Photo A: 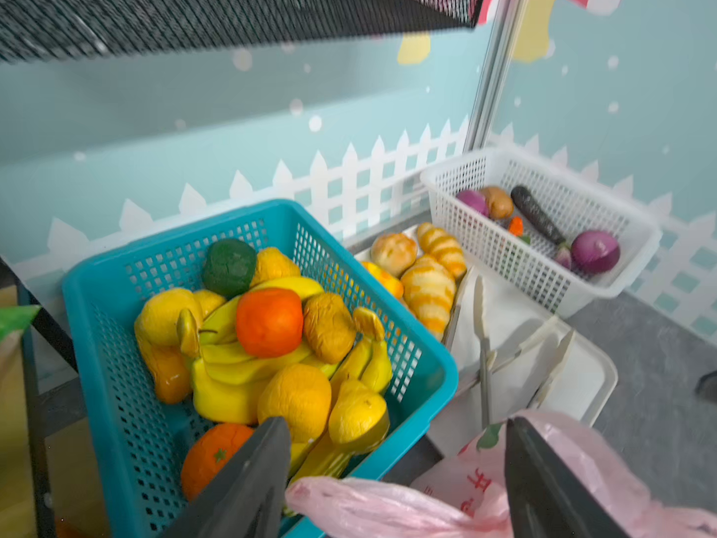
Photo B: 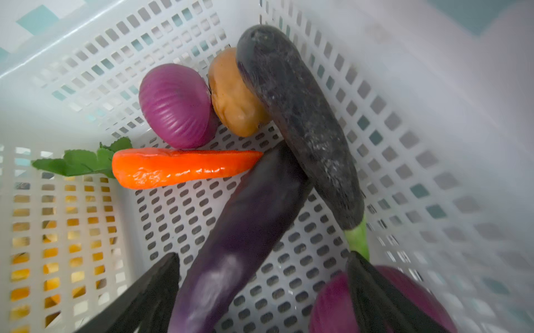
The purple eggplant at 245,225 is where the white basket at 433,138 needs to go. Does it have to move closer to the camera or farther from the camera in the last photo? farther
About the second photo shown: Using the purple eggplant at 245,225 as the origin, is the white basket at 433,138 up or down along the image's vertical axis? up
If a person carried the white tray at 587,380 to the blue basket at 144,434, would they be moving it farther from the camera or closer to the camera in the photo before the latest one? closer
